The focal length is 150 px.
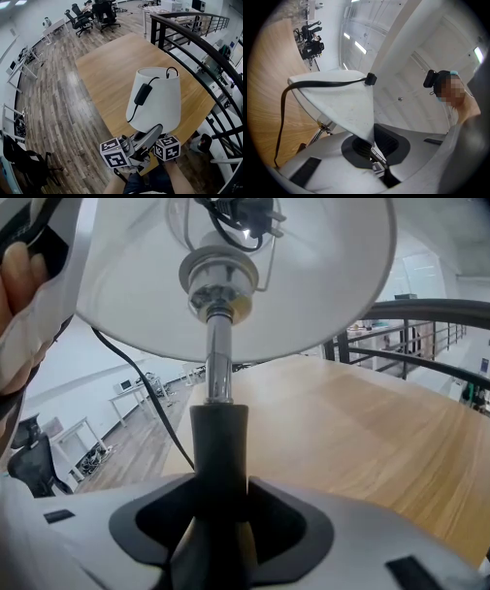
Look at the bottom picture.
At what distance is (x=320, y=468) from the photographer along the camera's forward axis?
22.7 centimetres

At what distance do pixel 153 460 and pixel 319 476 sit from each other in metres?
1.840

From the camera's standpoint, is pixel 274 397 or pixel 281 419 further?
pixel 274 397

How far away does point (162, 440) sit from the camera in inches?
71.42

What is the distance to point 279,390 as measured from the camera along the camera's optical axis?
556 mm

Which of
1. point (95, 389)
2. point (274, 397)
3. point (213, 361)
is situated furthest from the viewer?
point (95, 389)

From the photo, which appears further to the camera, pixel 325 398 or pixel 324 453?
pixel 325 398

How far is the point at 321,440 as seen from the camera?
0.283m

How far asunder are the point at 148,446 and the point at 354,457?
2273 millimetres

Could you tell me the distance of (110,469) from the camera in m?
1.349

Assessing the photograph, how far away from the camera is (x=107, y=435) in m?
2.289

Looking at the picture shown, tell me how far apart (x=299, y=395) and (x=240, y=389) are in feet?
0.974

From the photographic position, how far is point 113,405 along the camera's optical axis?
244.4 centimetres

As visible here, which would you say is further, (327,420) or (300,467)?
(327,420)

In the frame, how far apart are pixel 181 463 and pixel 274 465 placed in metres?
0.216

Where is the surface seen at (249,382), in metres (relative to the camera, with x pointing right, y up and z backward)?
(0.024, 0.055, -0.724)

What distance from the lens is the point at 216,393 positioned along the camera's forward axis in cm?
8.3

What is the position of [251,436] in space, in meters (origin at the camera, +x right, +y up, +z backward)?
(0.016, -0.105, -0.357)

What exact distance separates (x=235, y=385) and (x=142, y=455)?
1.731 m

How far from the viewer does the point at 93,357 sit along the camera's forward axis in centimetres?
233.5

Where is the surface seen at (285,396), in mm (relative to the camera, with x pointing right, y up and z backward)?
(140, -8, -499)

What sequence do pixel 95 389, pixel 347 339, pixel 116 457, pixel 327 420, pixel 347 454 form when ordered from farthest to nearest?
pixel 95 389 → pixel 116 457 → pixel 347 339 → pixel 327 420 → pixel 347 454

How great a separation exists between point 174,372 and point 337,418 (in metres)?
5.520
